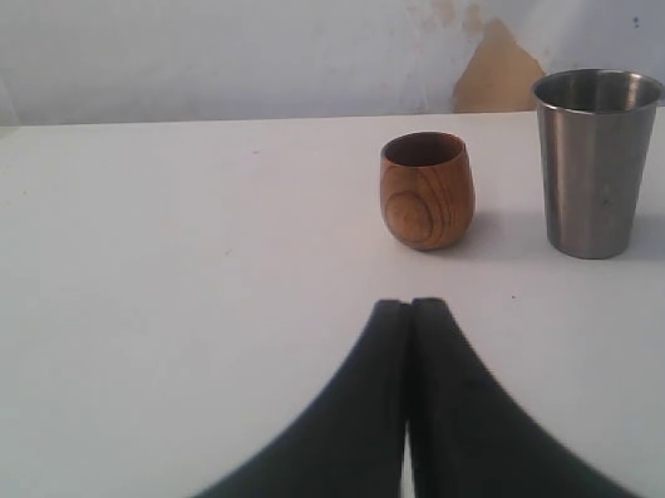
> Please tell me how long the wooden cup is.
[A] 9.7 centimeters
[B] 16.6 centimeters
A
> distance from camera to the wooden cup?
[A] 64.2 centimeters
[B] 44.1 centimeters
B
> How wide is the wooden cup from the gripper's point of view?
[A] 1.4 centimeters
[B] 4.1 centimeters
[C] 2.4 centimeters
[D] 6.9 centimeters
D
